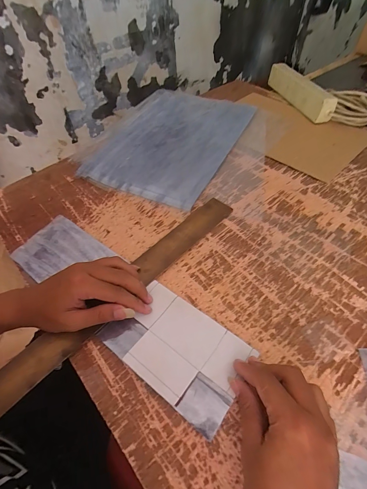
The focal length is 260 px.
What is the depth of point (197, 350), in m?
0.31
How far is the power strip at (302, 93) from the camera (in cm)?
65.5
